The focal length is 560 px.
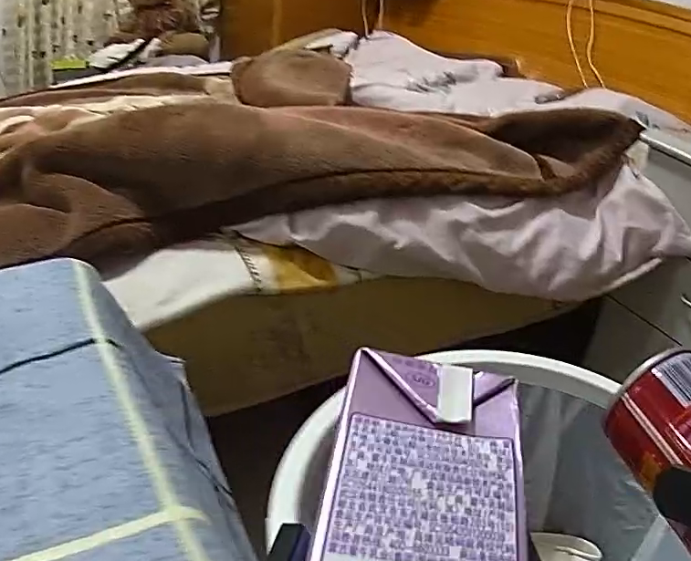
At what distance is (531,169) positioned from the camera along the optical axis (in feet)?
2.584

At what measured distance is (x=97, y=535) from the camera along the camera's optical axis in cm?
20.8

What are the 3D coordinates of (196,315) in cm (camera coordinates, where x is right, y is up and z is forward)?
(-16.3, -3.4, 60.5)

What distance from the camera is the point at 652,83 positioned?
1065mm

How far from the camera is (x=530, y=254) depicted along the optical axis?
0.718 meters

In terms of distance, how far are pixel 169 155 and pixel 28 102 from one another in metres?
1.074

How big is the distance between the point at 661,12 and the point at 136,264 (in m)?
1.178

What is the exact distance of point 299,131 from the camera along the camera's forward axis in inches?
26.80

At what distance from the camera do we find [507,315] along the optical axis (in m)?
0.793

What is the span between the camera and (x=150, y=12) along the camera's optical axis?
2213 mm

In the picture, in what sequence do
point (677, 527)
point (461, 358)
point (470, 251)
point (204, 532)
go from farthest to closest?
point (470, 251) > point (461, 358) > point (204, 532) > point (677, 527)

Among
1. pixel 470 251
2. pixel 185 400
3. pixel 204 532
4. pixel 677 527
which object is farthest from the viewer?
pixel 470 251

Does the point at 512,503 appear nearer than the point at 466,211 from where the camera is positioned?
Yes

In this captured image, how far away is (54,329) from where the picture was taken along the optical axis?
342 millimetres

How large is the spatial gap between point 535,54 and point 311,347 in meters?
1.117

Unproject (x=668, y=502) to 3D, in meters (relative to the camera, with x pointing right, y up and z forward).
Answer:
(0.104, -0.068, 0.149)

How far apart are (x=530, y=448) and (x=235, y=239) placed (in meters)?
0.483

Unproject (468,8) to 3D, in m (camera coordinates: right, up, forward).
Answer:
(0.355, 0.871, 1.595)

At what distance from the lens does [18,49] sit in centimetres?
203.9

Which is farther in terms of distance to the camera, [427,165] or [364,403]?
[427,165]

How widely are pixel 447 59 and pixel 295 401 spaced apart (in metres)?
1.151

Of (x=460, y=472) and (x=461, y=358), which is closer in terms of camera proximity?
(x=460, y=472)

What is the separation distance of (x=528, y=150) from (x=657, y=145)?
7.99 inches
